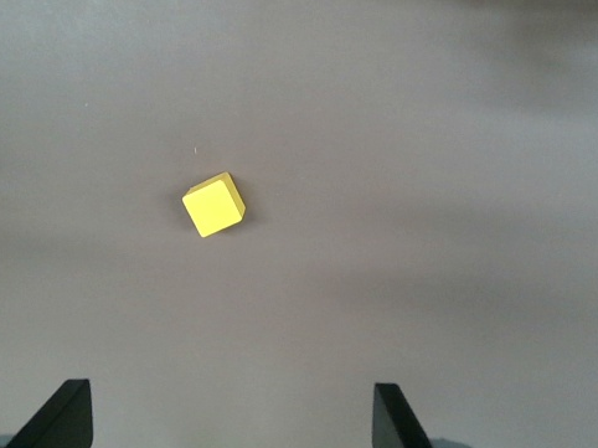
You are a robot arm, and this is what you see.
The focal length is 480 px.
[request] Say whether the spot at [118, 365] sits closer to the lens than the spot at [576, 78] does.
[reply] no
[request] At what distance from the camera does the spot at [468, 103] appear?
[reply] 53.5 centimetres
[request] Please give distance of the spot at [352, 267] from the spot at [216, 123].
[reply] 23.3 centimetres
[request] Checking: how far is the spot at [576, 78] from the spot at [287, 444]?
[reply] 56.8 centimetres
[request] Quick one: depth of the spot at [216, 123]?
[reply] 53.4 centimetres
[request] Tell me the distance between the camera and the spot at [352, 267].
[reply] 58.4 centimetres
